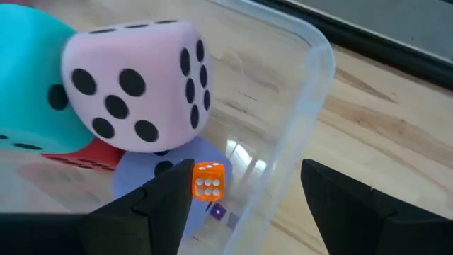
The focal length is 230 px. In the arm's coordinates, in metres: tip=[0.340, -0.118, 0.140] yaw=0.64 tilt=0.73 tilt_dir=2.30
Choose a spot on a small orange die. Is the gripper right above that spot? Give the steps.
Small orange die: at (209, 180)
Going straight down, the gripper lands at: (247, 195)
Gap right in the image ≈ -0.018 m
Gap up in the image ≈ -0.007 m (measured in the arm's xy plane; from this camera angle, the point appears above the landing spot)
Image right, in the arm's axes = (cos(yaw), sin(yaw)) = (cos(0.64), sin(0.64)) = (0.802, 0.597)
Image up, in the arm's axes = (-sin(yaw), cos(yaw)) = (-0.597, 0.802)
Move = gap right · image right + gap up · image up = -0.018 · (0.802, 0.597) + (-0.007) · (-0.597, 0.802) = (-0.010, -0.016) m
New position = tip + move = (0.340, -0.118) + (-0.010, -0.016) = (0.330, -0.134) m
Distance to move = √((-0.010)² + (-0.016)²) = 0.019 m
Lined up (within 0.02 m)? 0.019 < 0.02, so yes
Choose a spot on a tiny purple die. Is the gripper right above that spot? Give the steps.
Tiny purple die: at (217, 211)
Going straight down, the gripper lands at: (247, 195)
Gap right in the image ≈ -0.033 m
Gap up in the image ≈ -0.016 m
Image right, in the arm's axes = (cos(yaw), sin(yaw)) = (cos(0.64), sin(0.64)) = (0.802, 0.597)
Image up, in the arm's axes = (-sin(yaw), cos(yaw)) = (-0.597, 0.802)
Move = gap right · image right + gap up · image up = -0.033 · (0.802, 0.597) + (-0.016) · (-0.597, 0.802) = (-0.017, -0.033) m
New position = tip + move = (0.340, -0.118) + (-0.017, -0.033) = (0.323, -0.151) m
Distance to move = √((-0.017)² + (-0.033)²) = 0.037 m
Lined up (within 0.02 m)? 0.037 ≥ 0.02, so no
